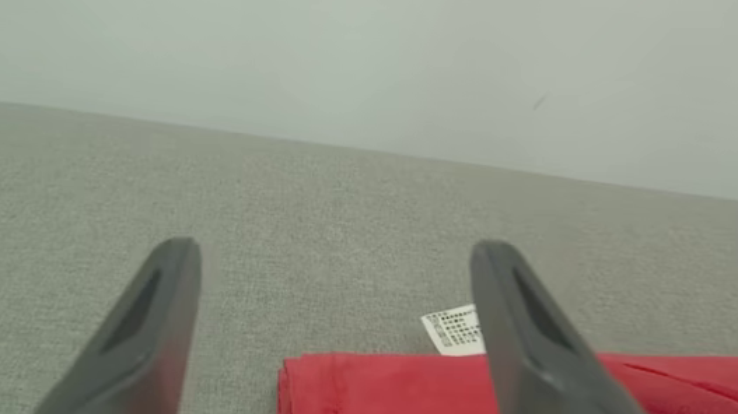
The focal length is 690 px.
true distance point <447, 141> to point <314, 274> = 395 mm
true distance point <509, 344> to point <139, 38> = 589 mm
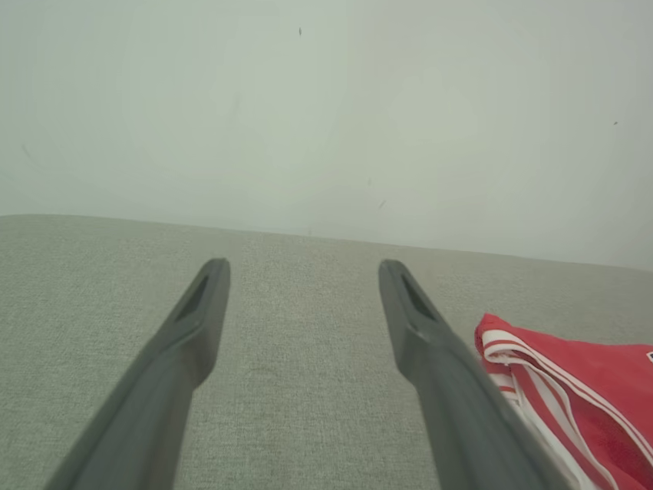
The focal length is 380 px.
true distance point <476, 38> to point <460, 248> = 358 mm
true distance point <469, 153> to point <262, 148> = 354 mm
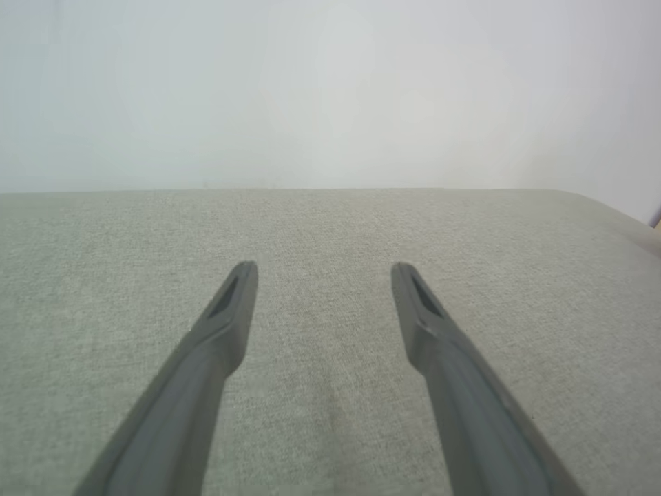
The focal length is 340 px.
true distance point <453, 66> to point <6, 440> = 656 mm
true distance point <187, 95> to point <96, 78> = 102 mm
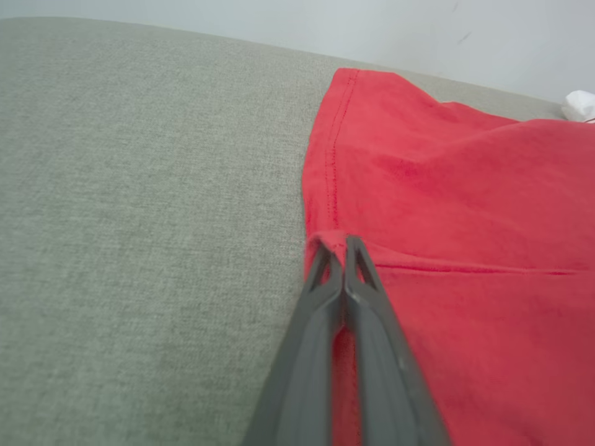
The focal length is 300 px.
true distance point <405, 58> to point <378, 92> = 311 mm
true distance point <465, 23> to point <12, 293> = 565 mm
